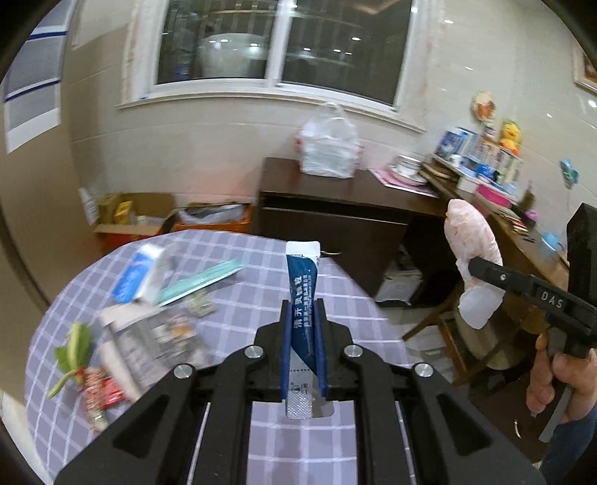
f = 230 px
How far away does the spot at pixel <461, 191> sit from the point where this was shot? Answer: Roughly 82.8 cm.
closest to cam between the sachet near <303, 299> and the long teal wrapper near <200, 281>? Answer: The sachet.
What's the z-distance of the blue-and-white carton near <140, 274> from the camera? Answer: Roughly 28.0 cm.
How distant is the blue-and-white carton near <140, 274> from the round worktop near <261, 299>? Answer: Roughly 18.9 cm.
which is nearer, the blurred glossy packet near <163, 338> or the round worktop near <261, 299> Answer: The blurred glossy packet.
